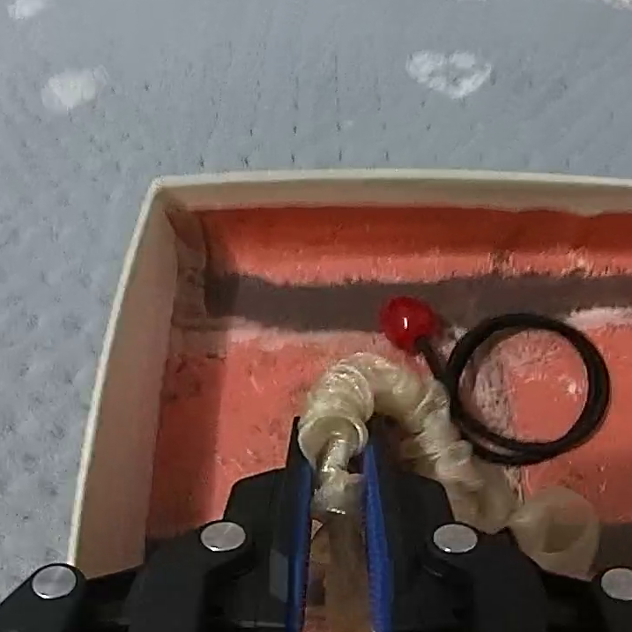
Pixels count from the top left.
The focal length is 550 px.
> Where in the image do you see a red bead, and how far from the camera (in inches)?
(405, 320), 6 inches
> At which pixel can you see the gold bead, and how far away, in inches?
Can't see any gold bead.
